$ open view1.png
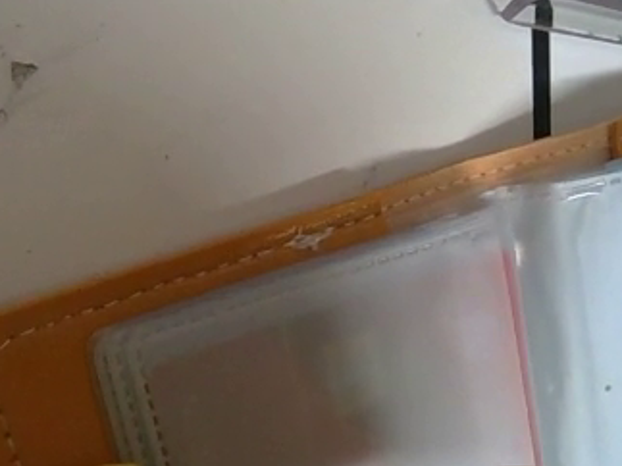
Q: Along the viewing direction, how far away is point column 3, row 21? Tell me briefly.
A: Looks like 84 mm.
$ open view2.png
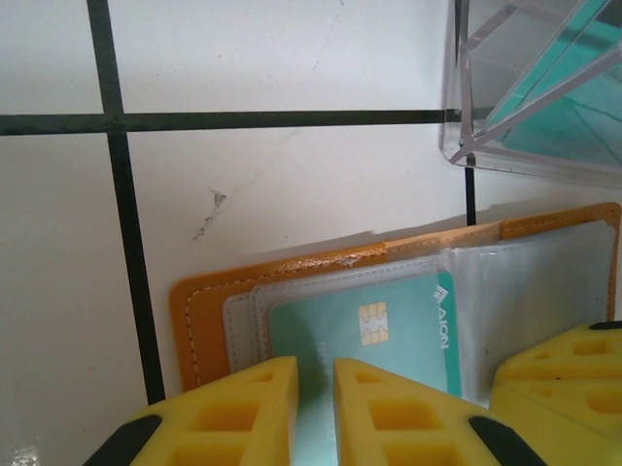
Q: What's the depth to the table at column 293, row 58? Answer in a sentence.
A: I'd estimate 96 mm.
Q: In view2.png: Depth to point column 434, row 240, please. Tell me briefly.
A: Roughly 115 mm from the viewpoint.
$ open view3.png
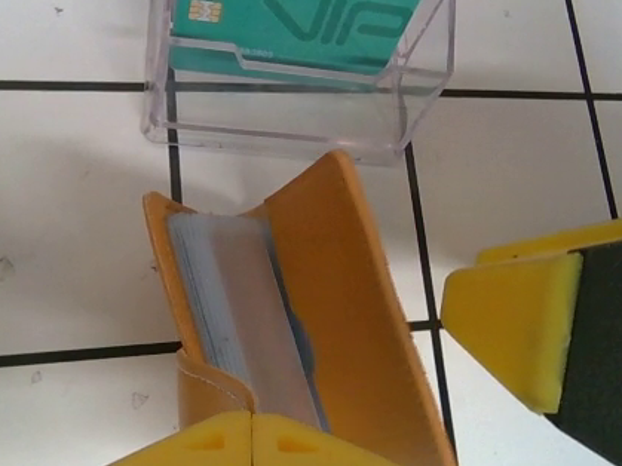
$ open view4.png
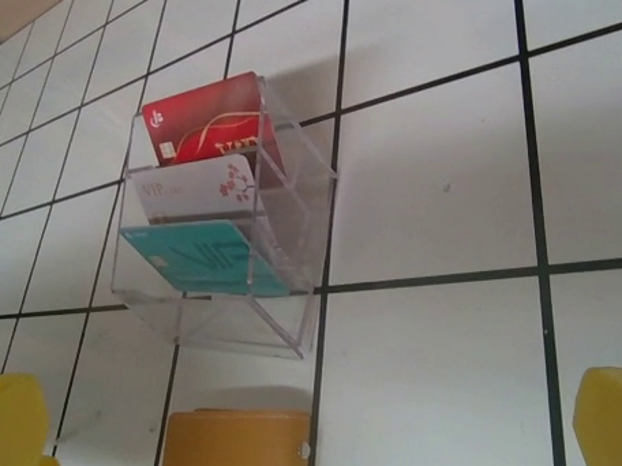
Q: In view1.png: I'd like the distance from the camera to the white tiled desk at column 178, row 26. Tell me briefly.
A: 93 mm, roughly.
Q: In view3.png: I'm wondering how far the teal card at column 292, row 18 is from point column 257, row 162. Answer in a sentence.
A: The distance is about 55 mm.
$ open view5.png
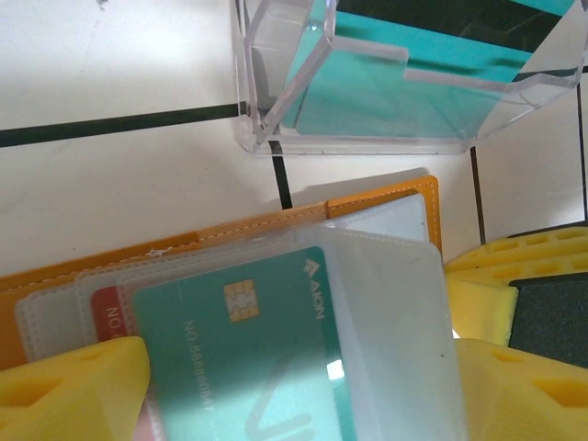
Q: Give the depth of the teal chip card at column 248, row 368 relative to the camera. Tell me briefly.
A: Somewhere near 96 mm.
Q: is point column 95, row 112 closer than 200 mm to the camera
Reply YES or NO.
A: YES
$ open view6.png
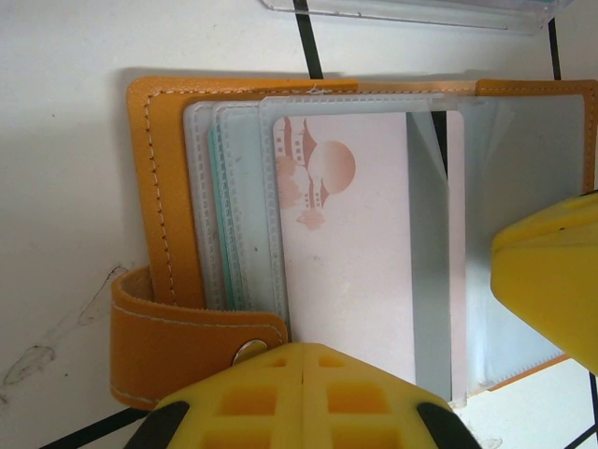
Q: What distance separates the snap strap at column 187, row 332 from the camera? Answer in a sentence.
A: It's about 70 mm away.
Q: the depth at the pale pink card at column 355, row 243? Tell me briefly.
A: Depth: 94 mm.
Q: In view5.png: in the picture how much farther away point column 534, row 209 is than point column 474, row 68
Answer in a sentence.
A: Point column 534, row 209 sits 73 mm further back.
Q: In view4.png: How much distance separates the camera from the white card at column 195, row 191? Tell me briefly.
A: 267 mm, roughly.
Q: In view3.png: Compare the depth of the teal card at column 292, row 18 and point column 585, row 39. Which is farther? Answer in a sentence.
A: Point column 585, row 39 is further away.
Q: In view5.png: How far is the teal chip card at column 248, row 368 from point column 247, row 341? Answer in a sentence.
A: That's roughly 7 mm.
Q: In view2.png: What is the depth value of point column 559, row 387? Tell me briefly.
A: Roughly 101 mm from the viewpoint.
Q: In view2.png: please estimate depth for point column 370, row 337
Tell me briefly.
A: Somewhere near 101 mm.
